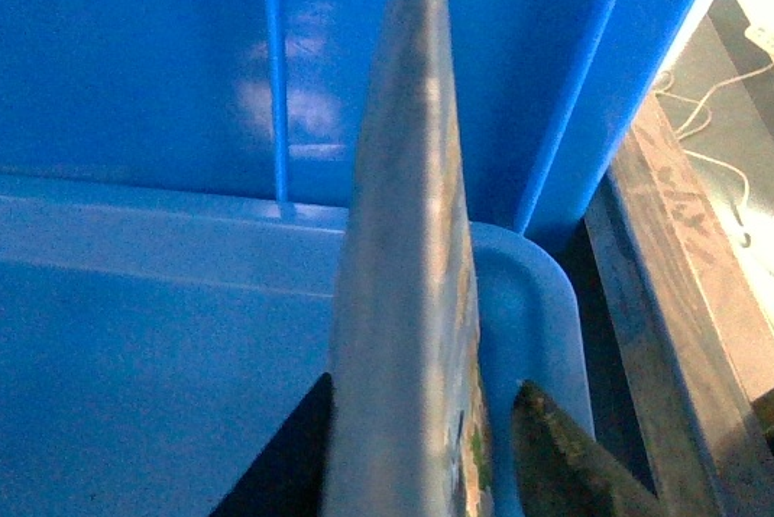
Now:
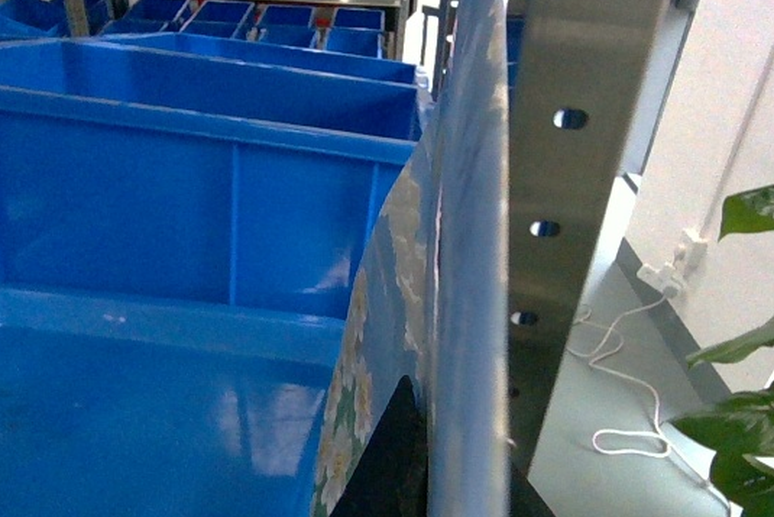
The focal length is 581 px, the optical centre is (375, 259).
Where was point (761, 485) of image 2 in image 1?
out of view
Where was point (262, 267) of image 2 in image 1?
[349, 122]
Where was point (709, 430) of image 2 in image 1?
out of view
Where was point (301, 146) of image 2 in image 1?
out of view
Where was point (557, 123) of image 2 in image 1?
out of view
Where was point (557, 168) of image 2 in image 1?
out of view
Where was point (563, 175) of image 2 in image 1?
out of view
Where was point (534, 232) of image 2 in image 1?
out of view
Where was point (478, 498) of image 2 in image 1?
on the gripper
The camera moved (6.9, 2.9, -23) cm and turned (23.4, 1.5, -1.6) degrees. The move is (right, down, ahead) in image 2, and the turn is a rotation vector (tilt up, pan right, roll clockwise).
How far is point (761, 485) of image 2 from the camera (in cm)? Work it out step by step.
In image 1: out of view, so can't triangulate
Depth: about 99.0 cm
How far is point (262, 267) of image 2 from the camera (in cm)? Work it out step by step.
In image 1: (349, 122)
Lens distortion: small
With the camera's turn undone = (349, 122) rotated by (-23.4, -1.5, 1.6) degrees = (334, 362)
Shift in y = 362 - 267 = 95 px
Pixels from centre = 362 - 259 = 103 px
Depth = (focal length * move down - pixels from centre * move ahead) / shift = (581 * 2.9 - 103 * (-23)) / 95 = (1684.9 - (-2369)) / 95 = 4053.9 / 95 = 42.7 cm
